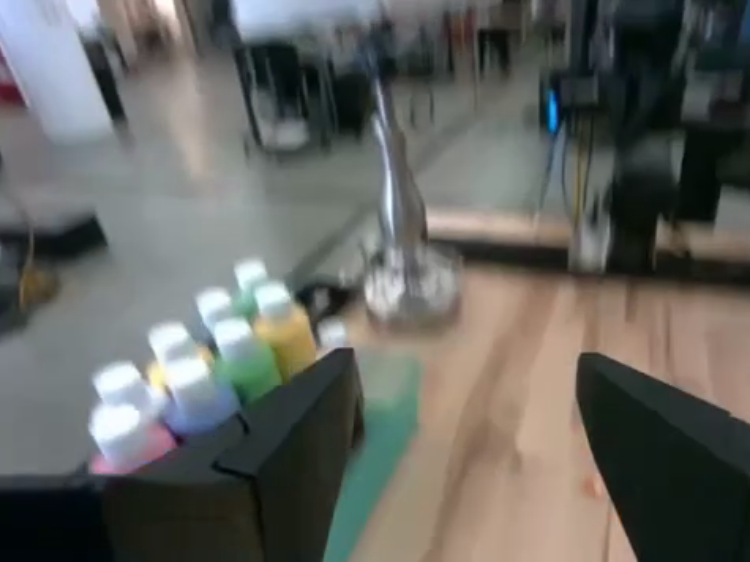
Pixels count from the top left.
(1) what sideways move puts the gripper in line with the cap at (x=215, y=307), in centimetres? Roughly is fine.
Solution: Left: 18 cm.
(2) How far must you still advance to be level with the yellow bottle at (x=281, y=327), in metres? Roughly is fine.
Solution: Approximately 0.30 m.
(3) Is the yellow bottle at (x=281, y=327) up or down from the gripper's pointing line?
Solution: Down.
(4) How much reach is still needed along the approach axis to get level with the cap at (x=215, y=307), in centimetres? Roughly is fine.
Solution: Approximately 30 cm.
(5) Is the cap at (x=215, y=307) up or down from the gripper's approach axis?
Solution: Down.
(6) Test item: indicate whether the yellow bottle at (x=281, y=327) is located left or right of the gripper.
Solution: Left.
